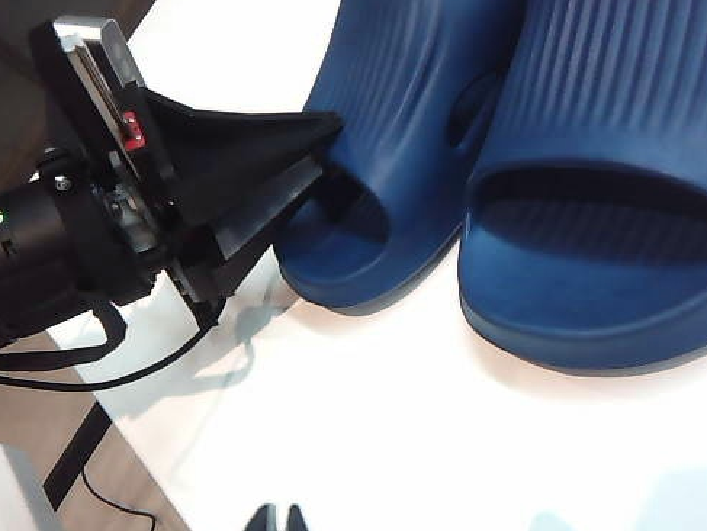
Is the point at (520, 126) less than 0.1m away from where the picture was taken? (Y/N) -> N
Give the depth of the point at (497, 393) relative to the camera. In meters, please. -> ~0.240m
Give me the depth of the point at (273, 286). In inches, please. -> ~13.7in
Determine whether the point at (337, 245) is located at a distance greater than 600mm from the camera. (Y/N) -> N
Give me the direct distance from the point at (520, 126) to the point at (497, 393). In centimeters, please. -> ~9.5cm
